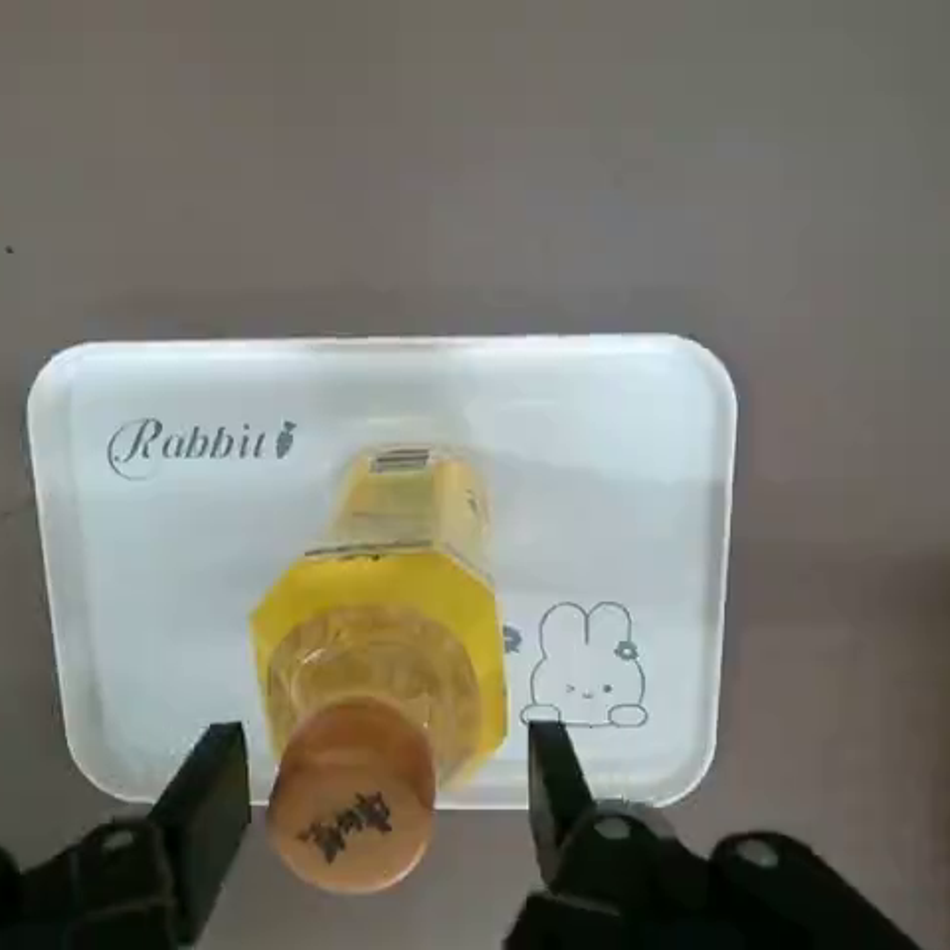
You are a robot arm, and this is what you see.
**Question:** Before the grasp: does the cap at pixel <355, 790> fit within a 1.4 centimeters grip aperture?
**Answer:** No

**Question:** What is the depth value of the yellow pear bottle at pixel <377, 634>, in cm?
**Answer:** 16 centimeters

